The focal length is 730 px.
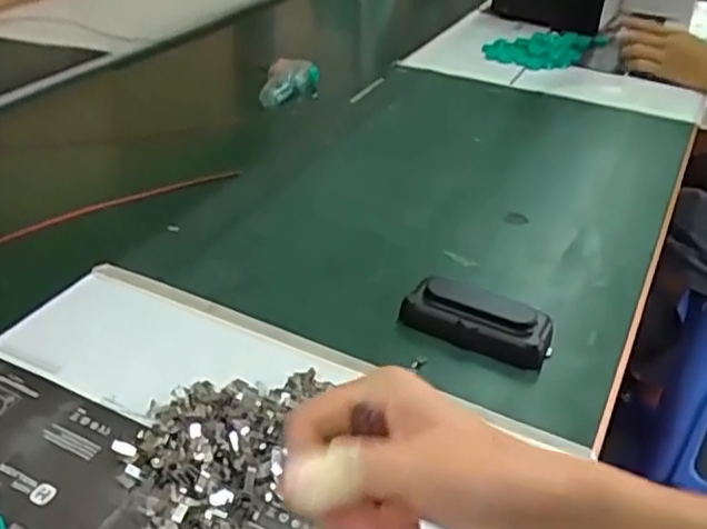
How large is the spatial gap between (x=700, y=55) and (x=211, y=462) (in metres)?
0.862

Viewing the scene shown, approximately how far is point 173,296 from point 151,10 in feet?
4.126

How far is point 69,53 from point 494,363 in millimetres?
940

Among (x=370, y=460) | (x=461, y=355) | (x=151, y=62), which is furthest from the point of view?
(x=151, y=62)

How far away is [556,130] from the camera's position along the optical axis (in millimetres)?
835

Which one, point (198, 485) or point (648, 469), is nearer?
point (198, 485)

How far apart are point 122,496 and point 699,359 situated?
37.34 inches

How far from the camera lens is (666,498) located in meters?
0.320

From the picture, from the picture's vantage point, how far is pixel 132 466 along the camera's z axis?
0.422m

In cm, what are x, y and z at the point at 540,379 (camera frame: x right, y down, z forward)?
(13.0, 8.0, 50.3)

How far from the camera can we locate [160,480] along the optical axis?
0.413 m

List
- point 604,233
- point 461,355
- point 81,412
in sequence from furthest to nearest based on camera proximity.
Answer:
point 604,233
point 461,355
point 81,412

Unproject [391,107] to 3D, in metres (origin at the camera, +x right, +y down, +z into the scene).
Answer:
(0.047, -0.192, 0.886)

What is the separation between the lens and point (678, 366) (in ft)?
3.739

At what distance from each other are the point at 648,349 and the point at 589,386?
73.4 centimetres

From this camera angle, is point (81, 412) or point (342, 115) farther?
point (342, 115)

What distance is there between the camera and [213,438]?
43.1cm

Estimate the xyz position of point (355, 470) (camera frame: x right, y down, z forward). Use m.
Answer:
(0.001, 0.074, 0.259)

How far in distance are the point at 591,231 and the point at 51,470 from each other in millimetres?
487

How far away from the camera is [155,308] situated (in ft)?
1.840

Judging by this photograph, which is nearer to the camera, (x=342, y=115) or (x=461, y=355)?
(x=461, y=355)

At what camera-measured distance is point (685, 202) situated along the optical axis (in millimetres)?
1006

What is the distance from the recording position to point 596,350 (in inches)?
21.10
